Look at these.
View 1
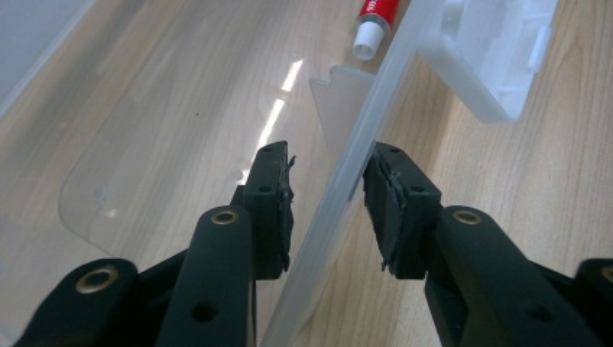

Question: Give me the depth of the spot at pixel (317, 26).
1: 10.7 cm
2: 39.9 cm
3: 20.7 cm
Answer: 3: 20.7 cm

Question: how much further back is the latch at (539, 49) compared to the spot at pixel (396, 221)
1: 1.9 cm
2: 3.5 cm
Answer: 2: 3.5 cm

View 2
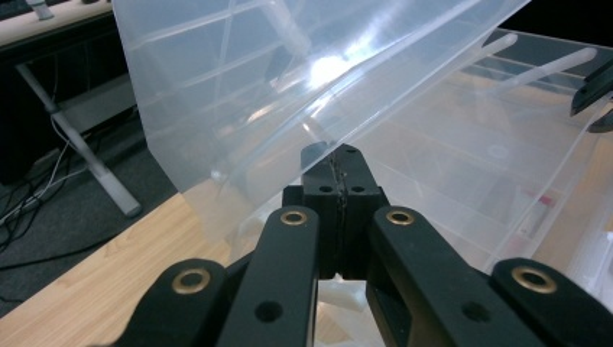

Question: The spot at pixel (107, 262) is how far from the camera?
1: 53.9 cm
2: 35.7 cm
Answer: 2: 35.7 cm

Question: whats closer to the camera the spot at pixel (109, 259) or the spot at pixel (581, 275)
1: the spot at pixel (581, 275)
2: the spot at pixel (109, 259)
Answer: 1: the spot at pixel (581, 275)

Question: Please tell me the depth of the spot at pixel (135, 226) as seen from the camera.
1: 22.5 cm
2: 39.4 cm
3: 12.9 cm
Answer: 2: 39.4 cm

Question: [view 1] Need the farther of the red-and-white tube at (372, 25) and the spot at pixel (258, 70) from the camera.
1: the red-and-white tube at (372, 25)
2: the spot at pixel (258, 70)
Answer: 2: the spot at pixel (258, 70)

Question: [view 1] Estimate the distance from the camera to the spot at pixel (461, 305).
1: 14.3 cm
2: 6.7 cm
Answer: 2: 6.7 cm

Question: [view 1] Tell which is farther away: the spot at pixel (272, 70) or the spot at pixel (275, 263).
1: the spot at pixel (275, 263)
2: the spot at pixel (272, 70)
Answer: 2: the spot at pixel (272, 70)

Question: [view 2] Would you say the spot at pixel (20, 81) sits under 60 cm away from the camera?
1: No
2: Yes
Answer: 1: No

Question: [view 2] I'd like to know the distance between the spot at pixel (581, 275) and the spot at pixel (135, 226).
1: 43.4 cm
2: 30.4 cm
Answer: 1: 43.4 cm

